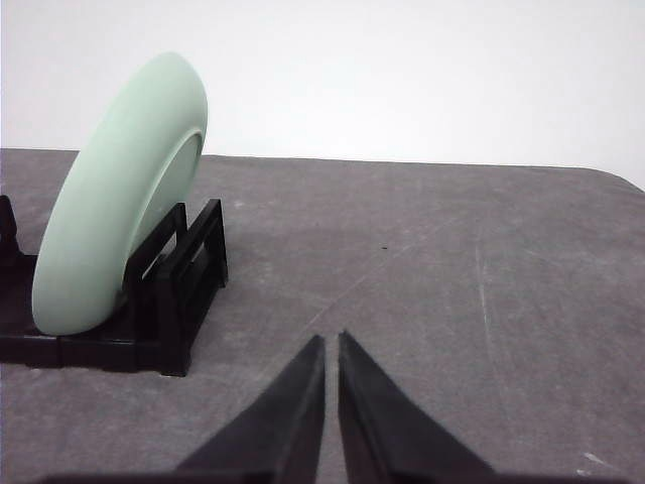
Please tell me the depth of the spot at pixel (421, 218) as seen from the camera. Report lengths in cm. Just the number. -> 53.5
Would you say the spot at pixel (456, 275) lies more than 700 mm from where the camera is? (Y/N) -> N
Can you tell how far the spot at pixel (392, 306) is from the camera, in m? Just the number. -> 0.377
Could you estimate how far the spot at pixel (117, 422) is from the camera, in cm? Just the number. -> 26.7
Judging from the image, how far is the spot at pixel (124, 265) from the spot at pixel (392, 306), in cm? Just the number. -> 20.8
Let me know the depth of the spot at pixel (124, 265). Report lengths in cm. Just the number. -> 26.6
